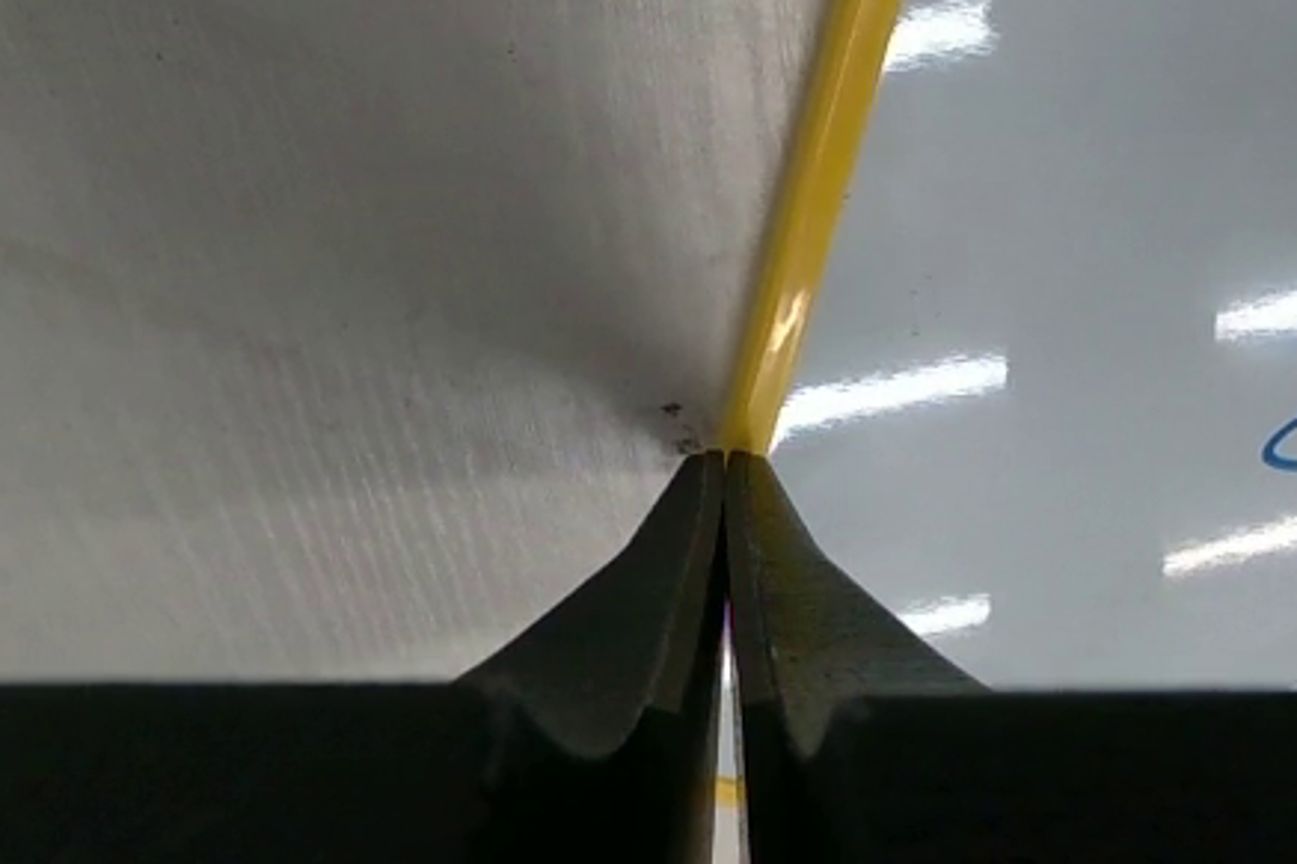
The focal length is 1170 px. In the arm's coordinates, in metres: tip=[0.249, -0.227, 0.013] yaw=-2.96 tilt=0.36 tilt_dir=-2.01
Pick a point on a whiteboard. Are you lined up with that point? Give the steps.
Whiteboard: at (1064, 443)
Going straight down, the gripper lands at: (713, 444)
Offset right in the picture ≈ 0.052 m
Offset up in the picture ≈ -0.009 m
Picture right, in the arm's axes = (cos(yaw), sin(yaw)) = (cos(-2.96), sin(-2.96)) = (-0.984, -0.181)
Picture up, in the arm's axes = (-sin(yaw), cos(yaw)) = (0.181, -0.984)
Move = offset right × picture right + offset up × picture up = 0.052 × (-0.984, -0.181) + (-0.009) × (0.181, -0.984) = (-0.053, -0.001) m
Target = tip + move = (0.249, -0.227) + (-0.053, -0.001) = (0.196, -0.228) m
Distance to move = √((-0.053)² + (-0.001)²) = 0.053 m
Lined up (within 0.02 m)? 0.053 ≥ 0.02, so no
